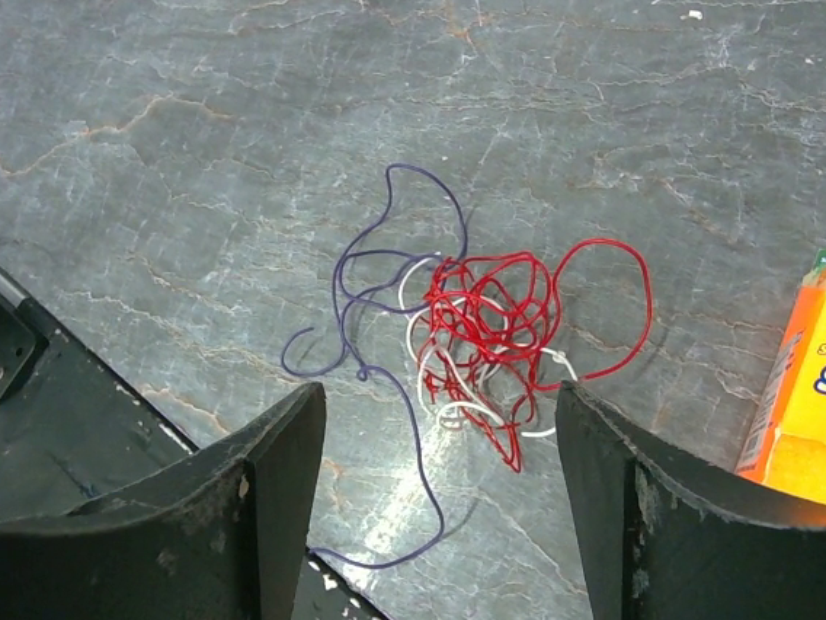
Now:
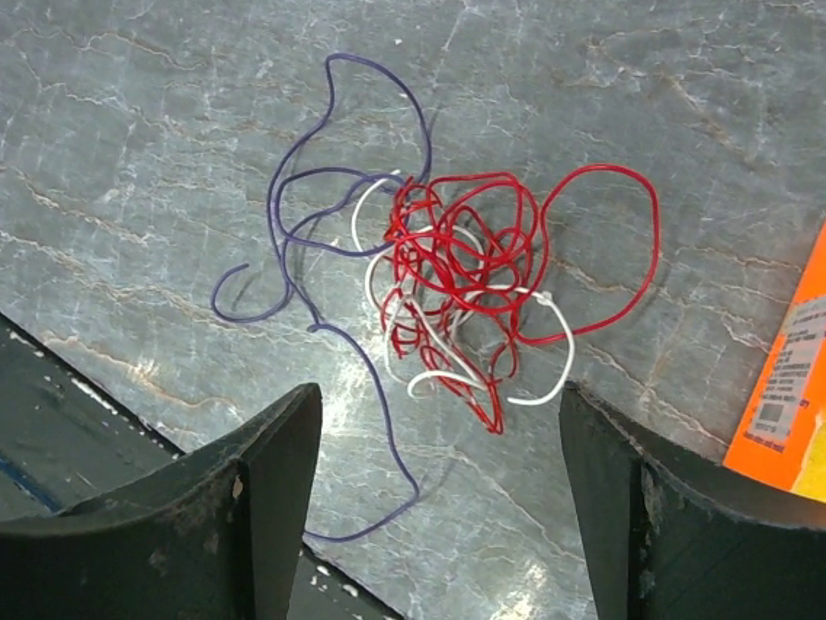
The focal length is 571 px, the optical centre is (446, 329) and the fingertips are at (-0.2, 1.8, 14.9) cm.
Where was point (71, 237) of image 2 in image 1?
[176, 309]
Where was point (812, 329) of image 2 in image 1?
[780, 369]
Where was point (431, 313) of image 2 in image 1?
[461, 366]
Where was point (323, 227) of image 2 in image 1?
[377, 300]
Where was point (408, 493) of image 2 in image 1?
[435, 529]
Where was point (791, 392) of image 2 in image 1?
[764, 420]
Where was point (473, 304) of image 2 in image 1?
[494, 354]
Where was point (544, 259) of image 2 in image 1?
[557, 320]
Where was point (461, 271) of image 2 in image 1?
[487, 329]
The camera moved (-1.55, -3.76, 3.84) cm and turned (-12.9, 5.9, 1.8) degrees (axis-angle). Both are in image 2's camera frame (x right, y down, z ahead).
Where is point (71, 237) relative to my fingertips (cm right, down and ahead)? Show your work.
In image 1: (176, 309)
Lens distortion: small
With the camera's turn undone = (176, 309) rotated by (12.9, -5.9, -1.8) degrees = (86, 182)
Disparity in y = 182 - 237 = -55 px
Pixels from centre = 182 - 329 = -147 px
Depth = (focal length · move down - pixels from centre · move ahead) / disparity = (571 · (-3.76) - (-147) · 3.84) / (-55) = (-2146.96 - (-564.48)) / (-55) = -1582.48 / (-55) = 28.8 cm
Right of the camera ≈ -19.2 cm
Down from the camera ≈ -4.7 cm
From the fingertips = (right, down, depth) - fingertips = (-19.2, -4.7, 28.8) - (-0.2, 1.8, 14.9) = (-19.0, -6.5, 13.9) cm
Would the fingertips close on that exact spot? no
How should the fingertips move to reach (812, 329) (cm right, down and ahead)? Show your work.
In image 1: (780, 369)
Lens distortion: small
With the camera's turn undone = (780, 369) rotated by (12.9, -5.9, -1.8) degrees = (707, 232)
Disparity in x = 707 - 812 = -105 px
Pixels from centre = 707 - 446 = 261 px
Depth = (focal length · move right - pixels from centre · move ahead) / disparity = (571 · (-1.55) - 261 · 3.84) / (-105) = (-885.05 - 1002.24) / (-105) = -1887.29 / (-105) = 18.0 cm
Right of the camera = (x - centre x) · depth / focal length = (812 - 446) · 18.0 / 571 = 11.5 cm
Down from the camera = (y - centre y) · depth / focal length = (329 - 329) · 18.0 / 571 = 0.0 cm
From the fingertips = (right, down, depth) - fingertips = (11.5, 0.0, 18.0) - (-0.2, 1.8, 14.9) = (11.7, -1.8, 3.1) cm
Would the fingertips close on that exact spot? no
